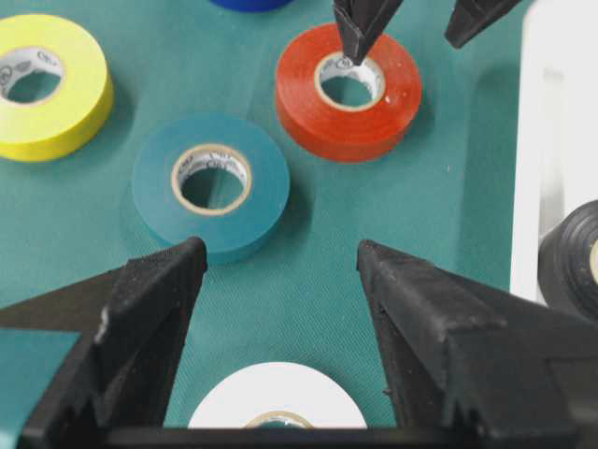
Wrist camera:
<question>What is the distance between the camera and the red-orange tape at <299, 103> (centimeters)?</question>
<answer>Approx. 29.5 cm.</answer>
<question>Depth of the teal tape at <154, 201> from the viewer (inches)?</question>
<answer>Approx. 10.6 in.</answer>
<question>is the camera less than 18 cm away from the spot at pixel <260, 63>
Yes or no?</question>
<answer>No.</answer>
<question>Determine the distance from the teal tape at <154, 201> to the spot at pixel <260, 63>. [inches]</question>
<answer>Approx. 4.2 in.</answer>
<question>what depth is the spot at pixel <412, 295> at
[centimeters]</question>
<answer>Approx. 10.9 cm.</answer>
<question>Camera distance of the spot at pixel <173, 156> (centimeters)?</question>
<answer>Approx. 28.0 cm.</answer>
